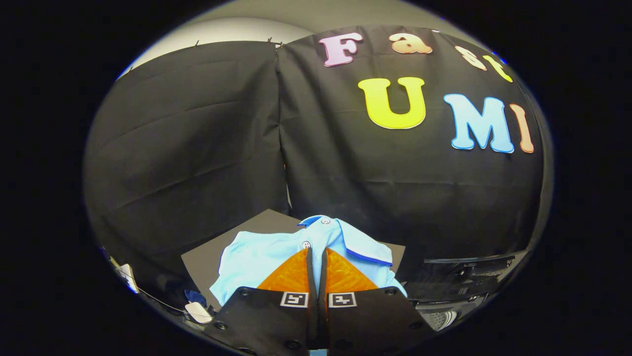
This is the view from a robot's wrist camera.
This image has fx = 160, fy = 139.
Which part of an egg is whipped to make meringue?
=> The white
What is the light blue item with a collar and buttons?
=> It is a shirt.
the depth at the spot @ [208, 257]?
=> About 26.4 centimeters
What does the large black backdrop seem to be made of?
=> Fabric
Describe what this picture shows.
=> A fisheye view shows a two-fingered gripper over a light blue garment, with colourful letters on a black backdrop behind it.
